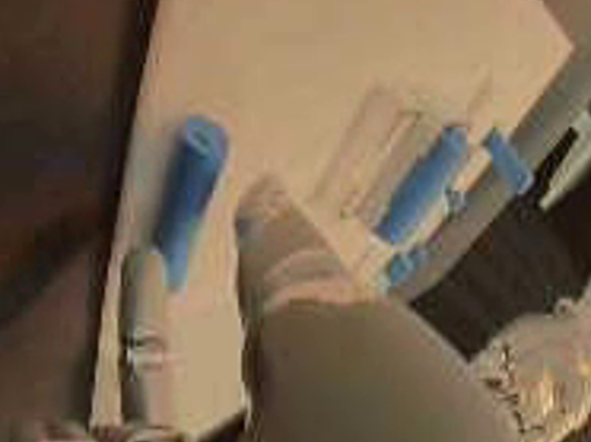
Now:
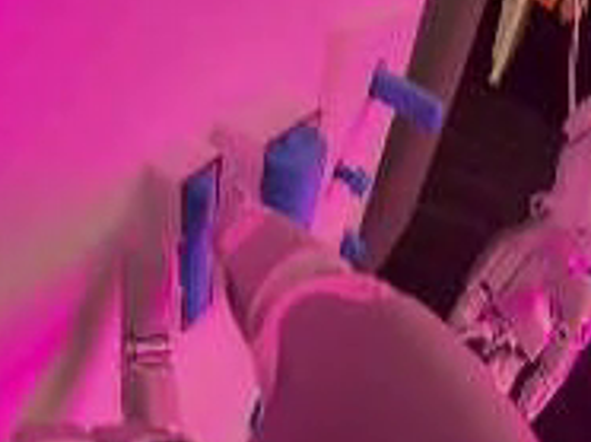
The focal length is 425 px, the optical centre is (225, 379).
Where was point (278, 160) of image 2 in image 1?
[444, 135]
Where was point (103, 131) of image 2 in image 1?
[375, 39]
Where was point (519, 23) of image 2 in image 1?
[583, 167]
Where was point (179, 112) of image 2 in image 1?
[403, 63]
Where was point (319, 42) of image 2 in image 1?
[474, 80]
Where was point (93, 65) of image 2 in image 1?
out of view
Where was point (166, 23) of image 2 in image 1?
[428, 4]
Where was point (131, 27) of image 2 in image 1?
out of view
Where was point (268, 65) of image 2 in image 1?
[448, 73]
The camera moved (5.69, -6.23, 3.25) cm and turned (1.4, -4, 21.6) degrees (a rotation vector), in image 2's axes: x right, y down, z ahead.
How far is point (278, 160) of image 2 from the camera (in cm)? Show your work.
In image 1: (444, 135)
Lens distortion: too large to triangulate
Depth by eye ≈ 13.8 cm
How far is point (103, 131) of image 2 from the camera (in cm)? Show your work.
In image 1: (375, 39)
Lens distortion: too large to triangulate
Depth by eye ≈ 10.3 cm
